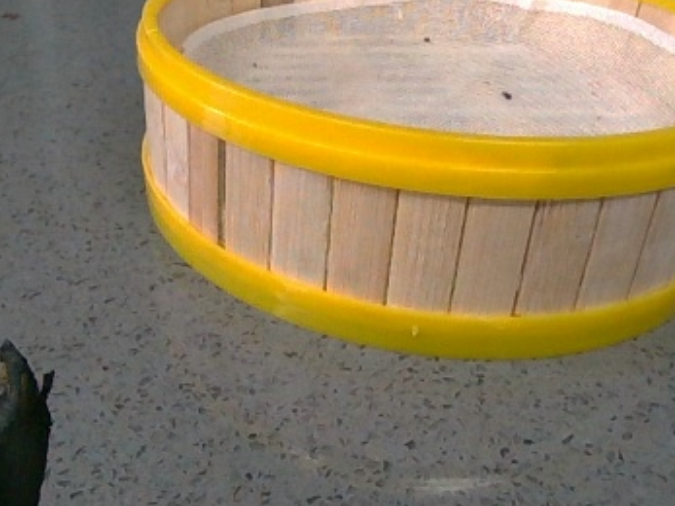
[request] How far is the steamer basket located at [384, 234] displaced sideways from the gripper fingers? Give it in inches.
[reply] right by 0.6 inches
